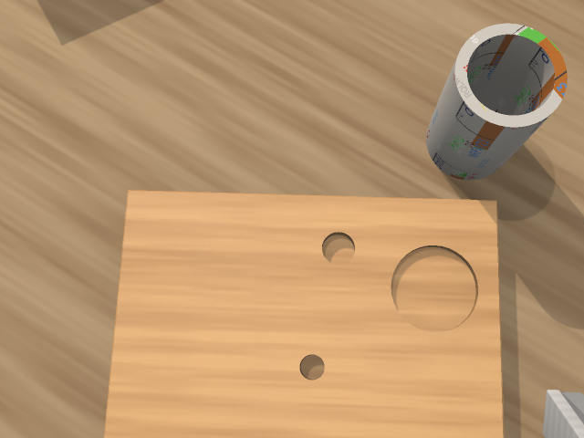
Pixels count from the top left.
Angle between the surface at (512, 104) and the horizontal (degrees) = 89
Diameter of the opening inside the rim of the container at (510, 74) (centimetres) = 2.4
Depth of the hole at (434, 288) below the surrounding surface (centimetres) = 0.3
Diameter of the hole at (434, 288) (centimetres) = 2.8
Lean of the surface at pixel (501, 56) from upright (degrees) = 0
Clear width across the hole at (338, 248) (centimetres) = 1.1
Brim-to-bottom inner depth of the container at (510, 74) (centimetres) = 5.0
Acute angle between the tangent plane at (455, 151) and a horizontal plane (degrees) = 89
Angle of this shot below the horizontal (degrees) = 77
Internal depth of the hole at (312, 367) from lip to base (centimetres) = 1.1
